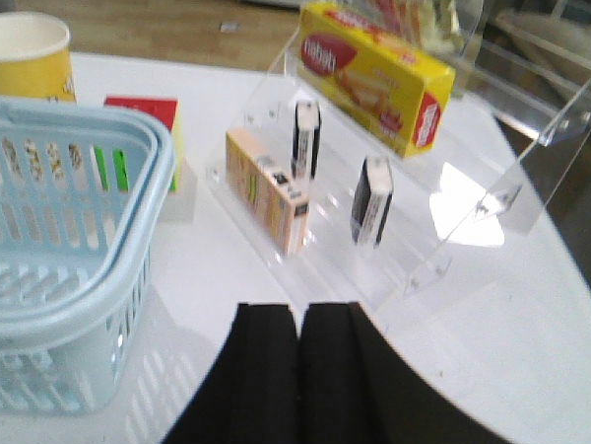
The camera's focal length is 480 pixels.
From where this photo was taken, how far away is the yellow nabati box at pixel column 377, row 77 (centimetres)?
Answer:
About 45.5 centimetres
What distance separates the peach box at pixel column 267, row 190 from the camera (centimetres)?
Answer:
About 53.1 centimetres
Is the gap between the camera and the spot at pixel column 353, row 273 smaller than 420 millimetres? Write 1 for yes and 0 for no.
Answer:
0
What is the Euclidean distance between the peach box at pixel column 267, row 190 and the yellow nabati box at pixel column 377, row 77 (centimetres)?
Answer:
About 16.7 centimetres
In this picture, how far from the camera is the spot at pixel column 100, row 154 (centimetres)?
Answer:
About 43.6 centimetres
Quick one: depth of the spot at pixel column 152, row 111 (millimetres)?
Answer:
About 586 millimetres
